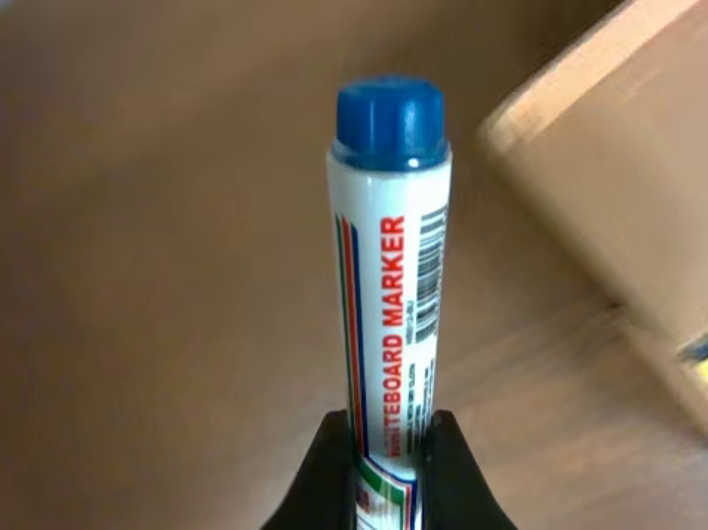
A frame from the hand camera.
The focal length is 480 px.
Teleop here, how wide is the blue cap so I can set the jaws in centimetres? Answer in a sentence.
I'd say 1.3 centimeters.
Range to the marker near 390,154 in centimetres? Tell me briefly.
Maybe 5.8 centimeters.
